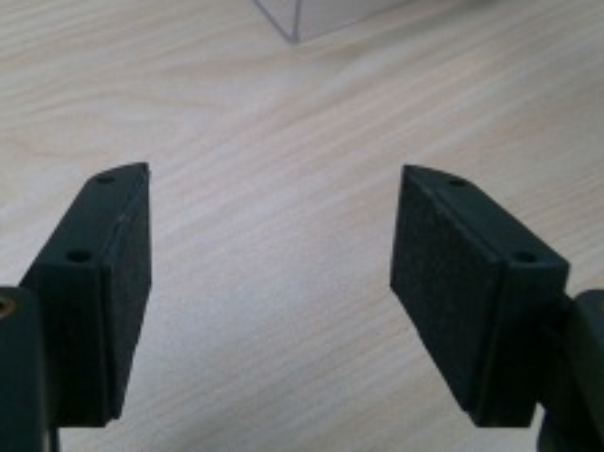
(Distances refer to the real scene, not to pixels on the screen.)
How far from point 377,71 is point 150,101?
0.078m

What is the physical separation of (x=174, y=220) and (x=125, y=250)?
81mm

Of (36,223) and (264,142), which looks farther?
(264,142)

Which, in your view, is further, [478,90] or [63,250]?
[478,90]

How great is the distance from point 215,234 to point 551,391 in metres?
0.101

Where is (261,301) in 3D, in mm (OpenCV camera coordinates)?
(-11, 20, 155)

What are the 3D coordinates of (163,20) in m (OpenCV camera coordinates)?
(-0.050, -0.075, 0.208)

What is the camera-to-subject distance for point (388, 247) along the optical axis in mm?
168

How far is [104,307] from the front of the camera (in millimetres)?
76

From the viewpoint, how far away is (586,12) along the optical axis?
0.772ft

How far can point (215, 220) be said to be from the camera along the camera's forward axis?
0.166 m

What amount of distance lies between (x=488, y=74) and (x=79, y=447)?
0.571 ft

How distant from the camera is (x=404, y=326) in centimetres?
15.6

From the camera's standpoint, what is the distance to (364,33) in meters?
0.215

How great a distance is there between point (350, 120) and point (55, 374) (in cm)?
13.7

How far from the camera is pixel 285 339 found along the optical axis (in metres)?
0.150

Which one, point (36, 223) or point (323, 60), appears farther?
point (323, 60)

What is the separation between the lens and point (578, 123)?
20.2cm

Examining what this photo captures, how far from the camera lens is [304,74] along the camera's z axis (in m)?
0.200

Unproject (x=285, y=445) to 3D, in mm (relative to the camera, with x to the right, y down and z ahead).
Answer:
(-4, 50, 136)

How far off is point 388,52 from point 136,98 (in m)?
0.090

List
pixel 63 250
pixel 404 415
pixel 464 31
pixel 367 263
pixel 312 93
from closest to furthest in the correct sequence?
pixel 63 250 < pixel 404 415 < pixel 367 263 < pixel 312 93 < pixel 464 31

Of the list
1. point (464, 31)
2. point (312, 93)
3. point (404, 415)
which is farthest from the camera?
point (464, 31)
